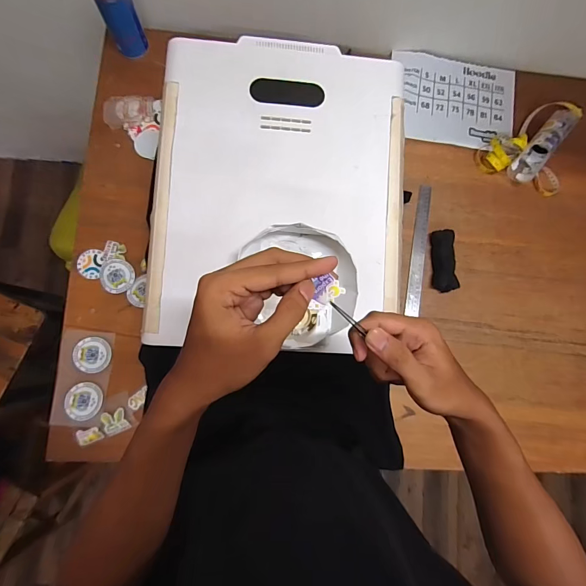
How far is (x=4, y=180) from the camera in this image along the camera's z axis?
152.4 cm

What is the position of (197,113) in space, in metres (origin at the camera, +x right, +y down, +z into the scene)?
(-0.154, -0.291, 0.562)

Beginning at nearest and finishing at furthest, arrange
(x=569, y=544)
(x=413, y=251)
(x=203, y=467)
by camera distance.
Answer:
(x=569, y=544) → (x=203, y=467) → (x=413, y=251)

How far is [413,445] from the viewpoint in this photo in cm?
68.6

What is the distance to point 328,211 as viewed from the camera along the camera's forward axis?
581 millimetres

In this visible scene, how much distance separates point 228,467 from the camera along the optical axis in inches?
26.96

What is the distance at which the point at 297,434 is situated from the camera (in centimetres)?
72.3

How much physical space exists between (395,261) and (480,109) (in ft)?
1.69

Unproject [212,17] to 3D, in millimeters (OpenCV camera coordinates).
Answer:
(-225, -773, 976)

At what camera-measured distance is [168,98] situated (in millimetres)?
566

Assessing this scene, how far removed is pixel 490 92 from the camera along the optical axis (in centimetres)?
80.5

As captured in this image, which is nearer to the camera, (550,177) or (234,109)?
(234,109)

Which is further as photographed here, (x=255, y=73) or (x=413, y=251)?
(x=413, y=251)

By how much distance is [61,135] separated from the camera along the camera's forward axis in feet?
5.20

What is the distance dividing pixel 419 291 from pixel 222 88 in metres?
0.53

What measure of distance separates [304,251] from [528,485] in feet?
1.28

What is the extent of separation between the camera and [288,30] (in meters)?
1.06

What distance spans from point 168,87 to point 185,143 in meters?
0.10

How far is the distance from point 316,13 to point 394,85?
67.1 centimetres

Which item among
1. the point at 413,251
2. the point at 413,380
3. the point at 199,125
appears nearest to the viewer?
the point at 413,380

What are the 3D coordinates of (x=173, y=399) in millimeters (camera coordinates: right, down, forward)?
(-89, 80, 259)

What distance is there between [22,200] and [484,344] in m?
1.86

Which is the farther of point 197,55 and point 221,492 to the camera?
point 221,492
